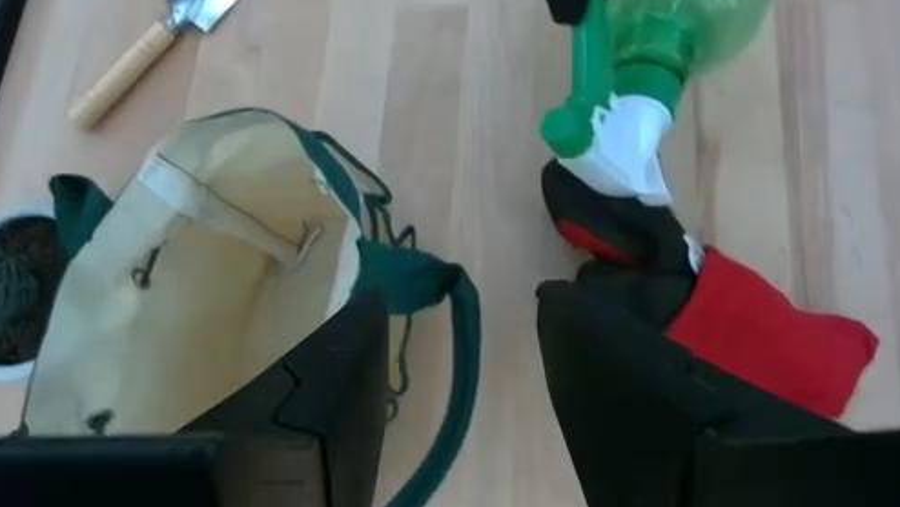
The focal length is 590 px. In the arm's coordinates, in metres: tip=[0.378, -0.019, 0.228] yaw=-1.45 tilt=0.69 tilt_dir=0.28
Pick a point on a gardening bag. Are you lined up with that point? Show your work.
Gardening bag: pixel (243, 239)
Going straight down, the gripper lands at: (481, 371)
Gap right in the image: about -0.118 m
Gap up in the image: about 0.064 m
Image right, in the arm's axes = (cos(yaw), sin(yaw)) = (cos(-1.45), sin(-1.45)) = (0.121, -0.993)
Image up, in the arm's axes = (-sin(yaw), cos(yaw)) = (0.993, 0.121)
Move = gap right * image right + gap up * image up = -0.118 * (0.121, -0.993) + 0.064 * (0.993, 0.121) = (0.049, 0.125) m
Goal = tip + move = (0.378, -0.019) + (0.049, 0.125) = (0.427, 0.106) m
Length of the move = sqrt(0.049^2 + 0.125^2) = 0.134 m
Lined up (within 0.02 m)? 0.134 >= 0.02, so no
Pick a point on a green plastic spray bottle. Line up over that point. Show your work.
Green plastic spray bottle: pixel (676, 20)
Going straight down, the gripper lands at: (481, 371)
Gap right in the image: about 0.091 m
Gap up in the image: about 0.136 m
Image right, in the arm's axes = (cos(yaw), sin(yaw)) = (cos(-1.45), sin(-1.45)) = (0.121, -0.993)
Image up, in the arm's axes = (-sin(yaw), cos(yaw)) = (0.993, 0.121)
Move = gap right * image right + gap up * image up = 0.091 * (0.121, -0.993) + 0.136 * (0.993, 0.121) = (0.146, -0.074) m
Goal = tip + move = (0.378, -0.019) + (0.146, -0.074) = (0.524, -0.093) m
Length of the move = sqrt(0.146^2 + (-0.074)^2) = 0.164 m
Lined up before moving (within 0.02 m)? 0.164 >= 0.02, so no
